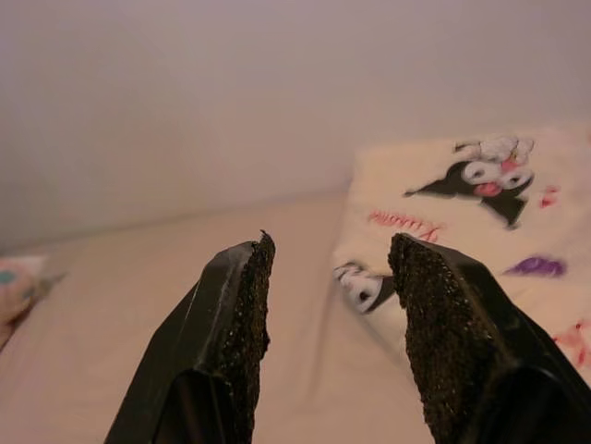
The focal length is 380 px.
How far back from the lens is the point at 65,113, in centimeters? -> 90.9 centimeters
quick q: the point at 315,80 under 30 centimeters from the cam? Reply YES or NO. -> NO
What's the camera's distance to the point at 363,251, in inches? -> 24.4 inches
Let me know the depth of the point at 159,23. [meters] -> 0.790 meters
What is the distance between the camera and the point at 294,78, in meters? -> 0.809 meters
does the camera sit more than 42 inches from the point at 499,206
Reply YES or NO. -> NO
